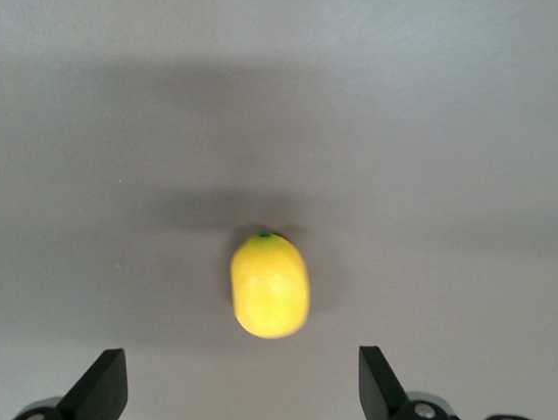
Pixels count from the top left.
At what distance from the camera does point [265, 329] appear (centimetres)?
Answer:
Around 31.0 centimetres
Give the 3D distance separating the lemon near [268, 285] and point [273, 32]. Answer in centimetres.
Answer:
Around 18.6 centimetres
I need to know: is point [137, 391] nearer the camera than point [216, 176] is? (Y/N)
Answer:
N
How far does the lemon near [268, 285] lie from the point of view of this shot (centimetres)?
Answer:
Around 29.6 centimetres
What's the z-distance of point [173, 148] from the camera (centimetres)?
Answer:
Around 32.2 centimetres
Is point [95, 307] less than 20 centimetres from the camera? (Y/N)
Answer:
N
